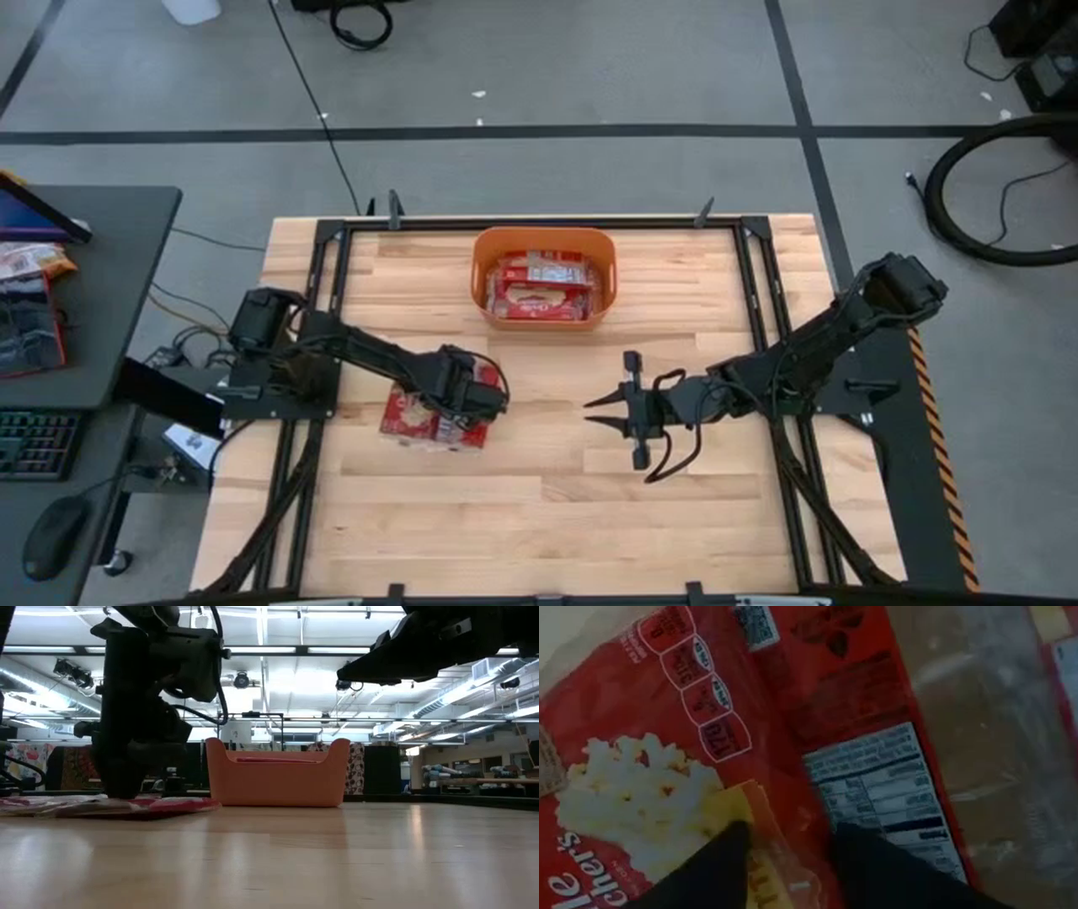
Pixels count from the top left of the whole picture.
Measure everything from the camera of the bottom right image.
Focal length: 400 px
- The top bag at column 653, row 811 is on the left or the right of the end effector? Answer in a sentence.
- Compared with the jaws, the top bag at column 653, row 811 is off to the left.
- Can you tell how far the top bag at column 653, row 811 is from the camera? (Unit: meters) Answer in a sentence.
- The top bag at column 653, row 811 lies at roughly 0.112 meters from the camera.
- What's the image-vertical offset of the top bag at column 653, row 811 from the gripper's line in the wrist camera? (Unit: meters) Answer in a sentence.
- Looking through the wrist camera, the vertical separation between the gripper's forward line and the top bag at column 653, row 811 is 0.006 meters up.
